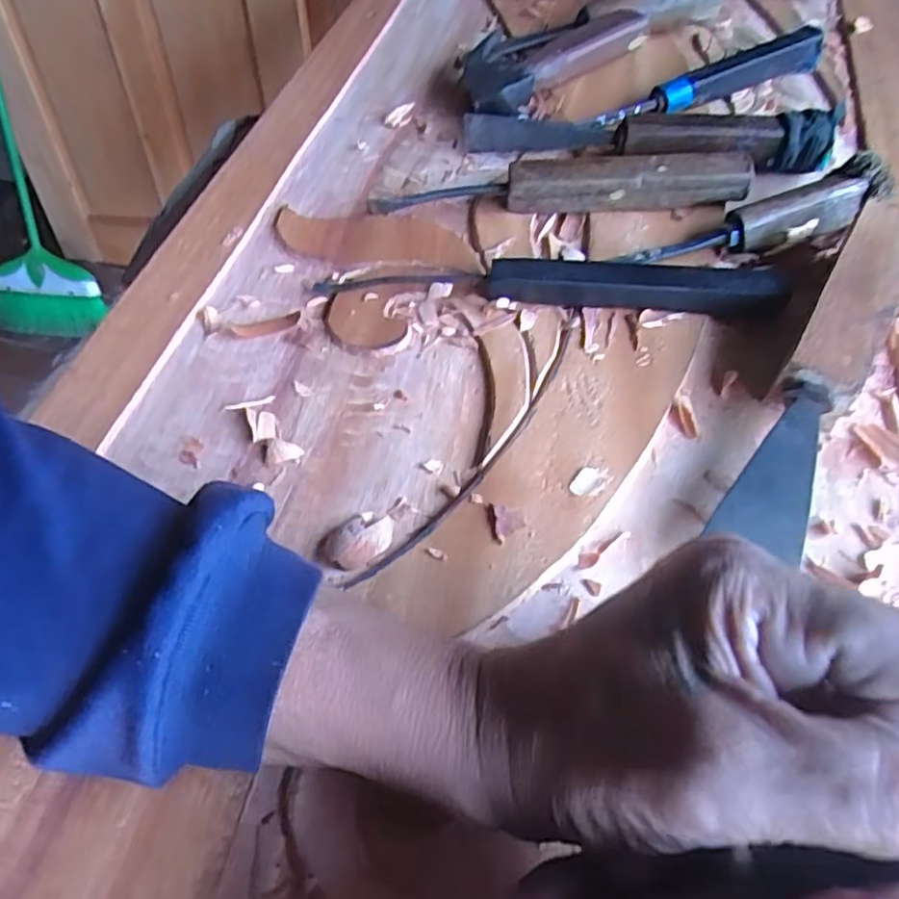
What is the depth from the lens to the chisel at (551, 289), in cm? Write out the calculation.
Edge pixels: (314, 283), (782, 304)
Physical span across the view: about 24.6 cm
Apparent span = sqrt((782 - 314)^2 + (304 - 283)^2) = 468 px
Focal length: about 660 px
Depth = focal length * physical span / apparent span = 660 * 24.6 / 468 = 34.7 cm
